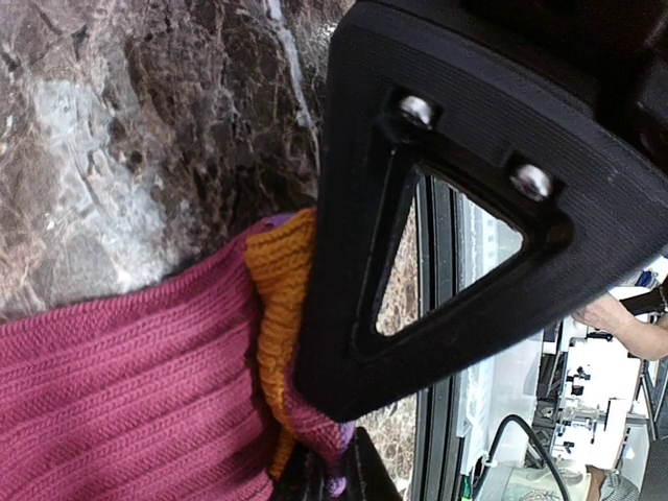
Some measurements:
sensor-to-point at x=447, y=476 distance (cm)	20.3
the point at x=559, y=439 depth (from camera) (cm)	232.4
the point at x=470, y=403 camera distance (cm)	20.8
lens-to-point at x=408, y=321 distance (cm)	14.7
camera-to-point at x=158, y=380 distance (cm)	6.2
viewer distance to the point at x=315, y=488 (cm)	6.5
the point at x=302, y=343 camera depth (cm)	7.6
